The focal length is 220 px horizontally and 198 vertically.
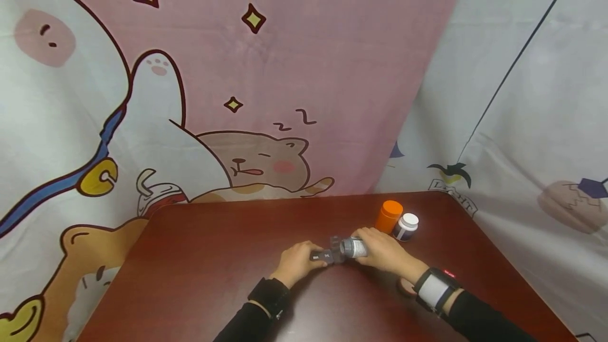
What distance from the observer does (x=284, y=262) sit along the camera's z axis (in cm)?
48.4

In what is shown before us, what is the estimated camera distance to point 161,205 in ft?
2.438

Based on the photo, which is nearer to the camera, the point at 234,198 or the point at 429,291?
the point at 429,291

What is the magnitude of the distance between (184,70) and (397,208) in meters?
0.612

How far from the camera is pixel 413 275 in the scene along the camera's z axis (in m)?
0.419

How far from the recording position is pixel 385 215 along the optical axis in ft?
1.978

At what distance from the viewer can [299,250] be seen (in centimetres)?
50.4

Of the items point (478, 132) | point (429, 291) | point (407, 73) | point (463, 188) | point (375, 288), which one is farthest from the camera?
point (463, 188)

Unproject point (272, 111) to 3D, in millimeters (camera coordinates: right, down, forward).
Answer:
(-76, -159, 516)

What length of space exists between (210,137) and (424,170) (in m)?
0.665

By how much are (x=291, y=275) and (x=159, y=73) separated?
0.517 metres

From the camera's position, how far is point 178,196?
730mm

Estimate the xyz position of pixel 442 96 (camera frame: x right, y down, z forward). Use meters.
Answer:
(0.339, -0.206, 0.543)

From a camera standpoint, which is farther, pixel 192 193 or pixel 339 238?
pixel 192 193

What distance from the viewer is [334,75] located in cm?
45.9

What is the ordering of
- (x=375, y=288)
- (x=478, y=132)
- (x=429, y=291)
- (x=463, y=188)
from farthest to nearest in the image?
(x=463, y=188)
(x=478, y=132)
(x=375, y=288)
(x=429, y=291)

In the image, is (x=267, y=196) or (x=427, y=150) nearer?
(x=427, y=150)

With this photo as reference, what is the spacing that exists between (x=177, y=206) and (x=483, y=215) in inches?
37.77

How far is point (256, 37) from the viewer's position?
1.336 ft

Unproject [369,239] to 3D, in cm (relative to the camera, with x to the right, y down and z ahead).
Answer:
(14.6, 16.9, 49.9)

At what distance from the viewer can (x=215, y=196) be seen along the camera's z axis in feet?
2.408

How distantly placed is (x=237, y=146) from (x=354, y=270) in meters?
0.469

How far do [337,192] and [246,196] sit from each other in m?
0.315
